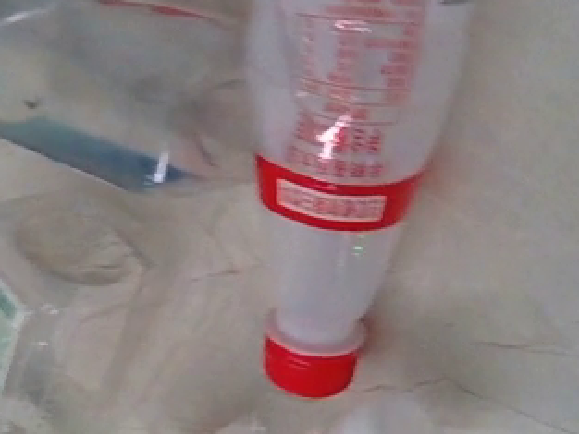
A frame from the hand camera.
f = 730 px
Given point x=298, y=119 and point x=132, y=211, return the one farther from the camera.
Point x=132, y=211.
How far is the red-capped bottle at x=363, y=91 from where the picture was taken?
16.9 centimetres.
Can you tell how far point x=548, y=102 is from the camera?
19.6 centimetres.
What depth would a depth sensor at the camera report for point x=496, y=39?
20.0 centimetres.
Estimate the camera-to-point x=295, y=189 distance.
18.8 centimetres.
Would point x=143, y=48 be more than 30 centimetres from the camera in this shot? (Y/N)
N.
